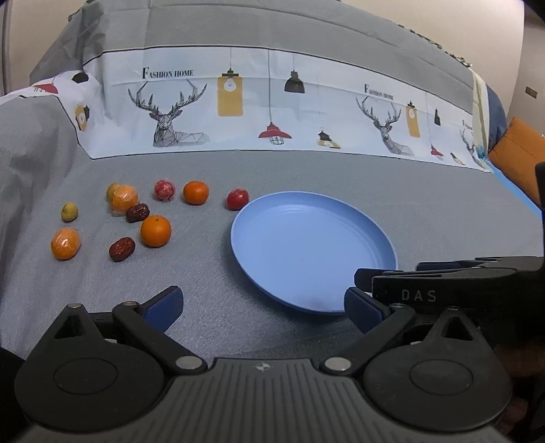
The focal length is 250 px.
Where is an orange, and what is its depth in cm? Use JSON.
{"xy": [156, 231], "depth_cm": 26.8}
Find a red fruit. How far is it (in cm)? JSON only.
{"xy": [163, 188], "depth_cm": 33.7}
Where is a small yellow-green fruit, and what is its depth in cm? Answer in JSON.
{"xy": [68, 213], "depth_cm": 27.5}
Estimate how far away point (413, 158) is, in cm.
66.4
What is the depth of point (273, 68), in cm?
56.0
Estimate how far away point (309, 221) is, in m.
0.346
